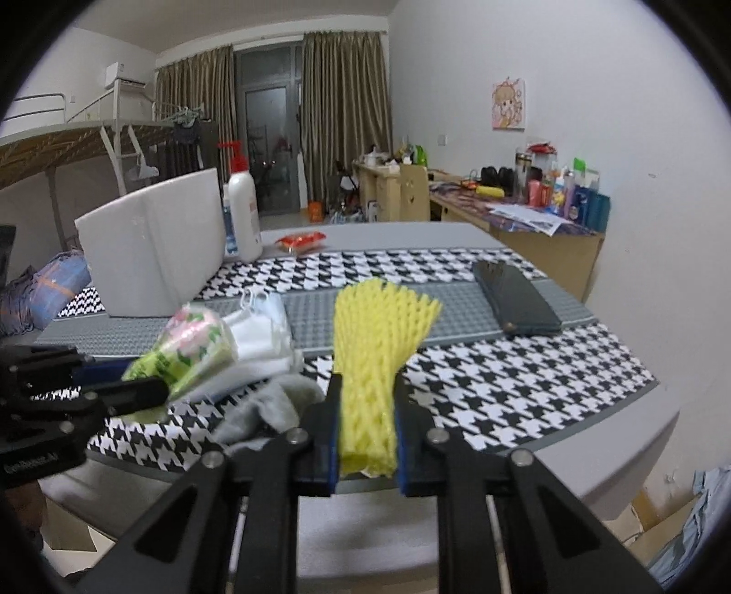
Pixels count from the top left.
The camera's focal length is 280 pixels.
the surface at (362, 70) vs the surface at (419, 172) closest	the surface at (419, 172)
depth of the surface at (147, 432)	6.1 in
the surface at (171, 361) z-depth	4.8 in
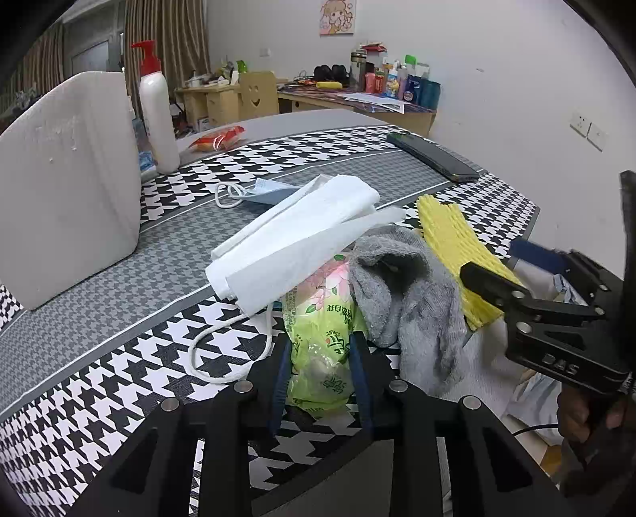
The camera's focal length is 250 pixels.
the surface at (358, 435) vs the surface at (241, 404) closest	the surface at (241, 404)
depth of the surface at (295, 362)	4.1 in
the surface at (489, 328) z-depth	5.4 in
